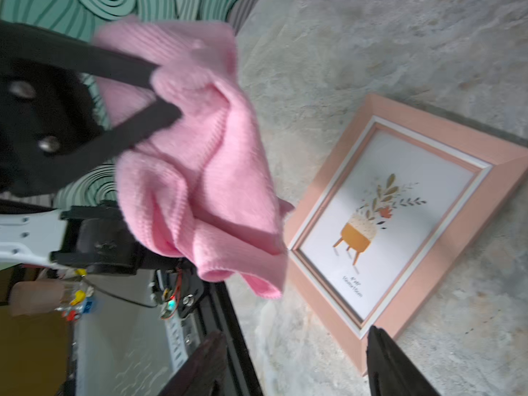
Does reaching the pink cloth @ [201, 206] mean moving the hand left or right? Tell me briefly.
Confirmed: left.
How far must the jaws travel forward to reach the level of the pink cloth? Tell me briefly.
58 millimeters forward.
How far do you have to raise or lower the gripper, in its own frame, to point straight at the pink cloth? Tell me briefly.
Should be 27 millimeters up.
